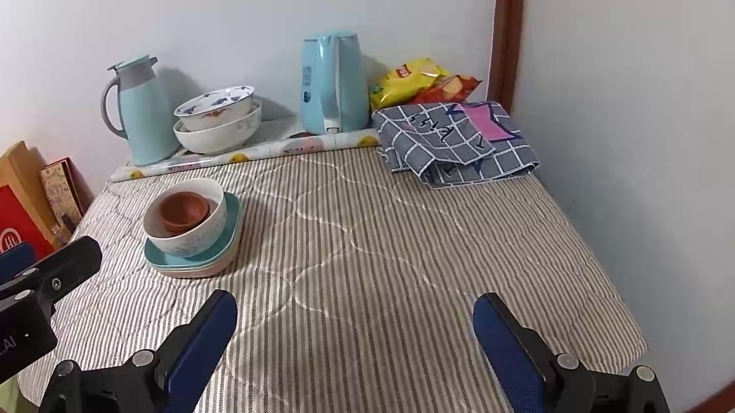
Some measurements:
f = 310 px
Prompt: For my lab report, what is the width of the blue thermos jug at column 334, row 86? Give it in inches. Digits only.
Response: 4.8

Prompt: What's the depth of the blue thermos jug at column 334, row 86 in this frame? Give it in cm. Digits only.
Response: 49.7

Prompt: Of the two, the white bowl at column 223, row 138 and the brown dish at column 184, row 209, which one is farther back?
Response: white bowl

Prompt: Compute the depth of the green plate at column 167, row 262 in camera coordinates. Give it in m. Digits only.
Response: 0.350

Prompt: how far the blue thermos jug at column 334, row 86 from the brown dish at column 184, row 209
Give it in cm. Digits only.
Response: 30.9

